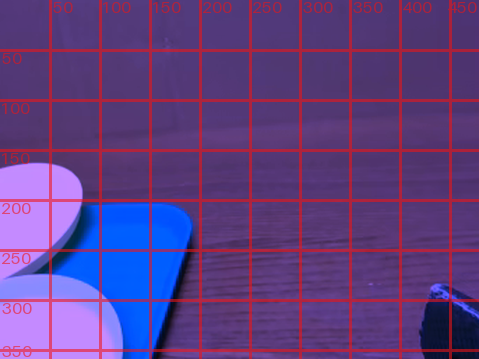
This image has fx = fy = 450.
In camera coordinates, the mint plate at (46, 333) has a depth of 0.333 meters.
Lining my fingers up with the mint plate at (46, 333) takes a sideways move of 0.116 meters left.
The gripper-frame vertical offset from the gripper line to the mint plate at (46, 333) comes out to 0.196 meters down.
